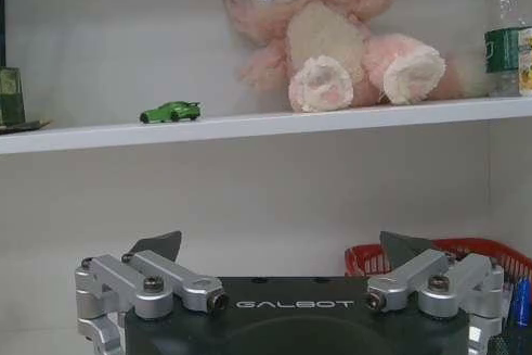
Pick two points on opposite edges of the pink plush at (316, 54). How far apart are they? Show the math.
Real size ≈ 20.3 cm
Edge pixels: (266, 89), (392, 2)
Size in pixels = √((392 - 266)² + (89 - 2)²) = 153 px
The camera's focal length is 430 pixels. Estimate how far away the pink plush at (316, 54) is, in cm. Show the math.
Distance = focal length × real size / size in pixels = 430 × 20.3 / 153 = 57.1 cm
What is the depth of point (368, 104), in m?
0.556
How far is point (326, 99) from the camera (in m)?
0.492
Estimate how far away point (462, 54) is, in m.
0.611
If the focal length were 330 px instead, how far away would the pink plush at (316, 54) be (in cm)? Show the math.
Distance = focal length × real size / size in pixels = 330 × 20.3 / 153 = 43.8 cm
